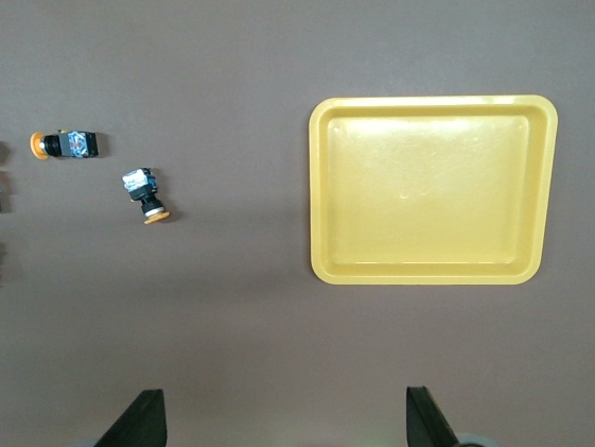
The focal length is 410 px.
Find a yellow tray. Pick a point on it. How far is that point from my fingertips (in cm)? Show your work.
Where the fingertips would meet: pixel (286, 395), depth ≈ 16.4 cm
Yellow tray: pixel (430, 186), depth ≈ 59.7 cm
Forward = object depth − fingertip depth = 59.7 − 16.4 = 43.3 cm
Right of the fingertips ≈ 18.1 cm
Down from the fingertips ≈ -14.6 cm
Distance = √(forward² + right² + down²) = √(43.3² + 18.1² + (-14.6)²) = 49.1 cm
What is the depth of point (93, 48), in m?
0.58
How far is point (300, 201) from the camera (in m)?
0.61
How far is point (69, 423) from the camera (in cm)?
72.9
